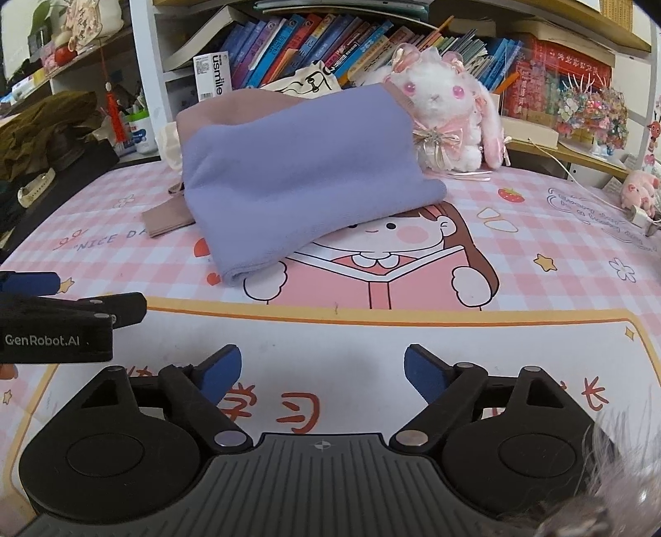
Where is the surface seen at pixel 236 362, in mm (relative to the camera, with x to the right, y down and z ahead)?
(-34, 36, 121)

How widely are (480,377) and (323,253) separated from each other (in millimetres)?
192

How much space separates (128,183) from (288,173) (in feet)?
1.17

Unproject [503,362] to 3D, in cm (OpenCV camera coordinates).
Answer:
(11.8, 5.6, 16.7)

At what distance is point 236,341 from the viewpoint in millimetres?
196

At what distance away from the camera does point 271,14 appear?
0.39 metres

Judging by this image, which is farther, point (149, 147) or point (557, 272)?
point (149, 147)

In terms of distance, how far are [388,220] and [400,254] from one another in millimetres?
54

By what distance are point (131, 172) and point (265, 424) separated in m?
0.56

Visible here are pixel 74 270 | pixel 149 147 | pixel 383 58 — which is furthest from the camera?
pixel 149 147

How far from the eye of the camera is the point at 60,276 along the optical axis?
0.27m

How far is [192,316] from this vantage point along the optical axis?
0.21 meters

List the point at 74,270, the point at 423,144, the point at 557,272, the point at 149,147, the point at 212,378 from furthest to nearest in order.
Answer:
the point at 149,147 → the point at 423,144 → the point at 74,270 → the point at 557,272 → the point at 212,378

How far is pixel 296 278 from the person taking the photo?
0.785 ft

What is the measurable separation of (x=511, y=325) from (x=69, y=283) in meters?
0.41

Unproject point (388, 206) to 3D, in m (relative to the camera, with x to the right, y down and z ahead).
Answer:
(0.066, -0.066, 0.289)

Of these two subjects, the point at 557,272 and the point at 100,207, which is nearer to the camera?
the point at 557,272

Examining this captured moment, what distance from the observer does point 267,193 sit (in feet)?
0.98

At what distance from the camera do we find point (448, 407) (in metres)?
0.07

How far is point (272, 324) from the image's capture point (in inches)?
8.08

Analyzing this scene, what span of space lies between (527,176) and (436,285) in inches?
12.96

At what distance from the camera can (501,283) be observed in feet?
0.72

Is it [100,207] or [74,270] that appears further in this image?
[100,207]
